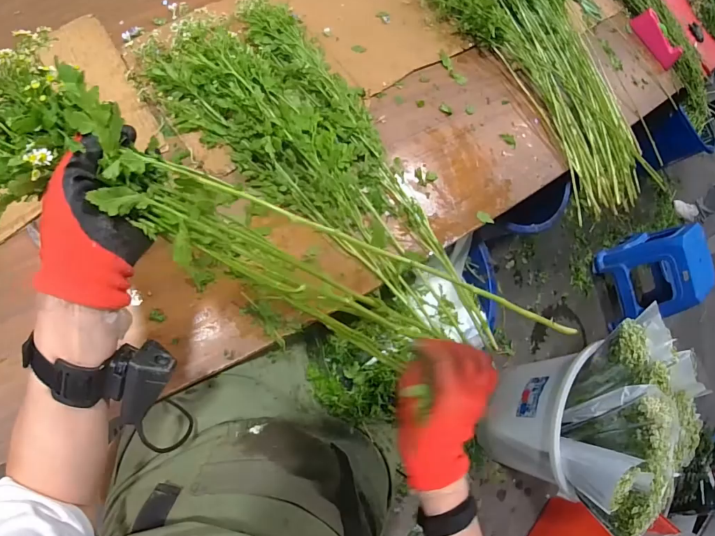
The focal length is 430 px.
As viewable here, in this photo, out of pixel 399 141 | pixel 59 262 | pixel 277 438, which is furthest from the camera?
pixel 399 141

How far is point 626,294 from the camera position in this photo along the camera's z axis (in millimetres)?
1632

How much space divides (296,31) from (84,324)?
528 mm

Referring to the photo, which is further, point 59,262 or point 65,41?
point 65,41

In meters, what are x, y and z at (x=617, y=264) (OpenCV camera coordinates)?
(1.136, -0.004, 1.606)

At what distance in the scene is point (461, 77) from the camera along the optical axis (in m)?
0.733

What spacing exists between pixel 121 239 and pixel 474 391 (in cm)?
32.8

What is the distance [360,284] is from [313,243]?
0.085m

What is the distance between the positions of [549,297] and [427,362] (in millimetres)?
1486

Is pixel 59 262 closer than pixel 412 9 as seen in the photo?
Yes

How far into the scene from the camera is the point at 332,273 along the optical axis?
577 millimetres

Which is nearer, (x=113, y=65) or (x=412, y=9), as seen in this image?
(x=113, y=65)

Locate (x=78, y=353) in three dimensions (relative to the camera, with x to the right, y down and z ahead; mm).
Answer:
(-182, 60, 237)

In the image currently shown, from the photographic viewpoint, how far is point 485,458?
1376 millimetres

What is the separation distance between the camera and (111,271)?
0.785 feet

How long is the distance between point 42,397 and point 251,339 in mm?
302

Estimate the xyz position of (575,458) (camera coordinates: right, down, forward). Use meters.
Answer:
(0.590, 0.481, 0.931)

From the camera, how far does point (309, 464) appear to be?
47.3cm

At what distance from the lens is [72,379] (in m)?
0.233

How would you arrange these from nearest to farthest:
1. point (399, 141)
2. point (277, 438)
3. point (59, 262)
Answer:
point (59, 262) → point (277, 438) → point (399, 141)

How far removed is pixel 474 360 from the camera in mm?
393

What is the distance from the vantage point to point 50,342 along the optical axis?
228 millimetres

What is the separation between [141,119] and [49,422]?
1.443 ft
